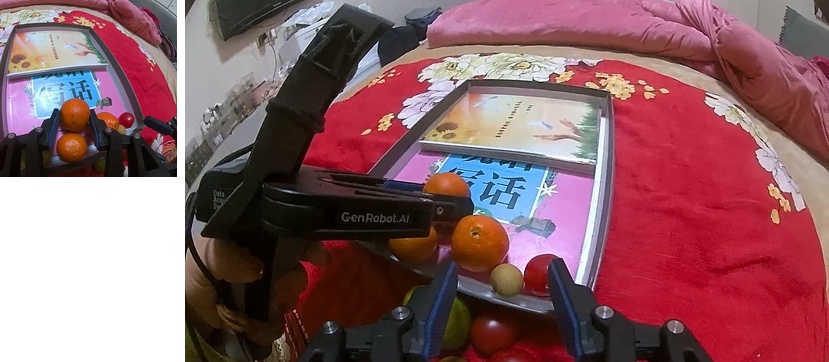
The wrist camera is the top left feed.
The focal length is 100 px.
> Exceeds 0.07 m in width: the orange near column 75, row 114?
No
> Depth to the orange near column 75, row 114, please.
That's 0.098 m.
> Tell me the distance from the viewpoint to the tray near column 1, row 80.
Its depth is about 0.117 m.
